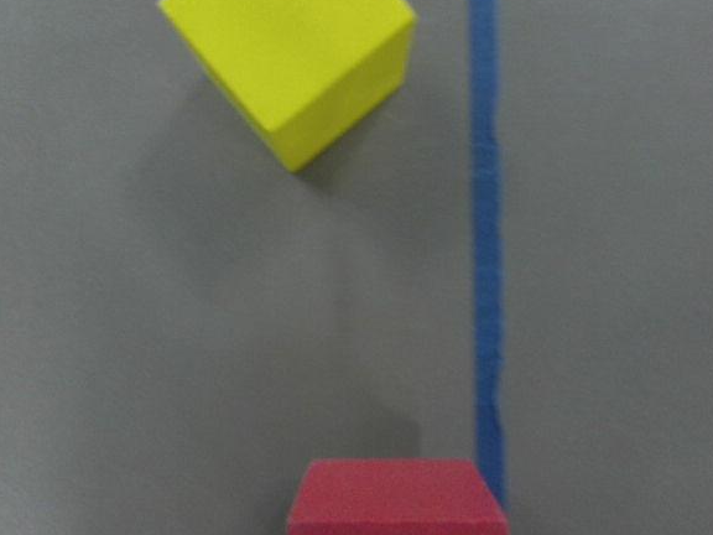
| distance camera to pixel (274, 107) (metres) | 0.155 |
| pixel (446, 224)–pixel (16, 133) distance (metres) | 0.159 |
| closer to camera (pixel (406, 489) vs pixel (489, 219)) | pixel (406, 489) |
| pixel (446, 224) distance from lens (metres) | 0.205 |
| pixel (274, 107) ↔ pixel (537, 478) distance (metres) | 0.152 |
